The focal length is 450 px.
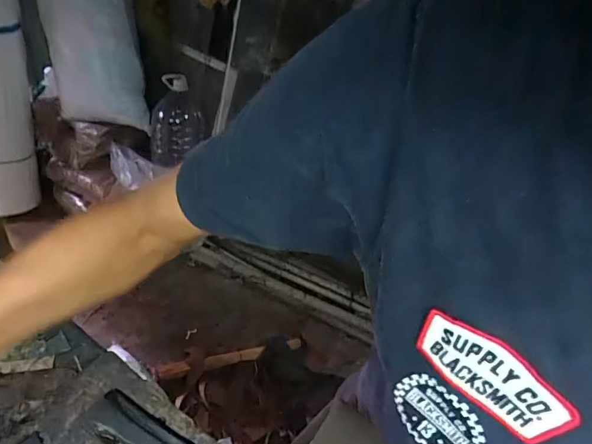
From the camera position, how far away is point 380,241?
10.26 inches

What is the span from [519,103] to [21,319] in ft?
1.164

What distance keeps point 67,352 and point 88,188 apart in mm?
1257

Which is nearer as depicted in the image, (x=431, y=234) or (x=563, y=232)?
(x=563, y=232)

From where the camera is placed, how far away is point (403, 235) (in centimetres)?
24.8

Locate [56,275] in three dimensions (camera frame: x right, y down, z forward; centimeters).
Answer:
(-19.0, 4.2, 33.1)

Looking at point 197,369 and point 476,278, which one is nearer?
point 476,278

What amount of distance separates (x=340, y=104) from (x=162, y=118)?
4.844 feet

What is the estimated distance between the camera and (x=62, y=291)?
0.340m

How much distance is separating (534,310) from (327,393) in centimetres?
135.1

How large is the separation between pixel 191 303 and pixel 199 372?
234mm

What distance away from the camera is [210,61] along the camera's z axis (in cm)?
153.1

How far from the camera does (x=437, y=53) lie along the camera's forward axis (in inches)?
7.86

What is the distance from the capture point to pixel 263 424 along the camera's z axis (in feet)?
4.473

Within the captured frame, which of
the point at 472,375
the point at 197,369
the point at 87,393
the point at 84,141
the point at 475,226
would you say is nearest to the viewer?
the point at 475,226

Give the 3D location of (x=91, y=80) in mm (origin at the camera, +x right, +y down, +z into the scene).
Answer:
(-686, -473, 1429)

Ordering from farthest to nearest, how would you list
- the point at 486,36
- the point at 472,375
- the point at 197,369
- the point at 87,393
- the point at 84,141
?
the point at 84,141 > the point at 197,369 > the point at 87,393 > the point at 472,375 > the point at 486,36

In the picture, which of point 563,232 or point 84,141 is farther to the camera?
point 84,141

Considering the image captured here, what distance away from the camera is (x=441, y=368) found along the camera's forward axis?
27.3cm

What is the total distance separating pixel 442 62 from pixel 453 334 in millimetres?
143

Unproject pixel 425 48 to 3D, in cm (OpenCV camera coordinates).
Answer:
(5.3, -7.3, 20.0)

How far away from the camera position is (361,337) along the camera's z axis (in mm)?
1661

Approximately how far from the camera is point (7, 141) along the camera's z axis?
5.236ft
